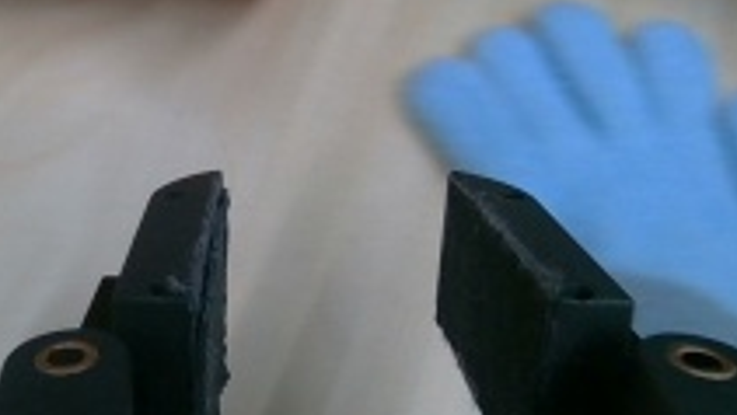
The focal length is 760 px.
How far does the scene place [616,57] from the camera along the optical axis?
0.18 meters

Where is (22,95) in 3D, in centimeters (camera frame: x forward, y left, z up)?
(15.8, 7.6, 2.5)

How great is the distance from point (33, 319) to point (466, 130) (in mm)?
99

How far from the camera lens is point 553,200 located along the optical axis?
0.17 metres

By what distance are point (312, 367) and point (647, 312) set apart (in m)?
0.07

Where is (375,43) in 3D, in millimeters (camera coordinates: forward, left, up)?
(182, -1, 39)

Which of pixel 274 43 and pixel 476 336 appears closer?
pixel 476 336

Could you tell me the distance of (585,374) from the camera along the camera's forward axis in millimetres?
76

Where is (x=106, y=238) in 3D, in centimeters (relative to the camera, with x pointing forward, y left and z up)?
(14.7, 5.3, -0.6)

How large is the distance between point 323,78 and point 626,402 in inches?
4.58

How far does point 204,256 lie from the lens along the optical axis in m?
0.08

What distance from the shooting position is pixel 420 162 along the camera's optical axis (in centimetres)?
16.9

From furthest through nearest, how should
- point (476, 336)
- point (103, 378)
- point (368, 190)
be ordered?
point (368, 190)
point (476, 336)
point (103, 378)

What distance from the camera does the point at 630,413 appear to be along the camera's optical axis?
74mm

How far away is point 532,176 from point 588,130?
19 mm

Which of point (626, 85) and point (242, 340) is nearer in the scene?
point (242, 340)

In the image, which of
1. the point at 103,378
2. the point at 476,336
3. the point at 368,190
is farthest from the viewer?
the point at 368,190

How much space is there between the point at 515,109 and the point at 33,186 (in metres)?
0.11

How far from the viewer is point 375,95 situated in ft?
0.57

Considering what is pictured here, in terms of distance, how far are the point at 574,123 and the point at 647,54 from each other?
0.095ft

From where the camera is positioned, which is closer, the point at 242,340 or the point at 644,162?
the point at 242,340

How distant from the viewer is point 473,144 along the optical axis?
170 mm

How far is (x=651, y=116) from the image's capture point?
18.0 cm
